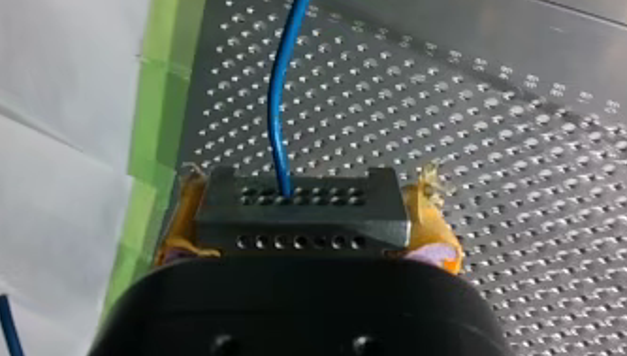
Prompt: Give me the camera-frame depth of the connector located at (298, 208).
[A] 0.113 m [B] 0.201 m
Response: [A] 0.113 m

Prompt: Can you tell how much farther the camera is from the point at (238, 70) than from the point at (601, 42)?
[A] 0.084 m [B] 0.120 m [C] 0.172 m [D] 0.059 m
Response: [A] 0.084 m

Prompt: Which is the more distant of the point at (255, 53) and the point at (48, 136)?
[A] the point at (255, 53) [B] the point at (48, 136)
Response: [B] the point at (48, 136)

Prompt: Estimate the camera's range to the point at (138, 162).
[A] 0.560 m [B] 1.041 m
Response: [A] 0.560 m

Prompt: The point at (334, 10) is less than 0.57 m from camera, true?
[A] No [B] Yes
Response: [B] Yes

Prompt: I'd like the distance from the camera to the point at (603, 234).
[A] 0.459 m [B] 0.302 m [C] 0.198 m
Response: [A] 0.459 m

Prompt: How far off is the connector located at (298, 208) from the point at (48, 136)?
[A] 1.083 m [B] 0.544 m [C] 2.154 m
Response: [B] 0.544 m

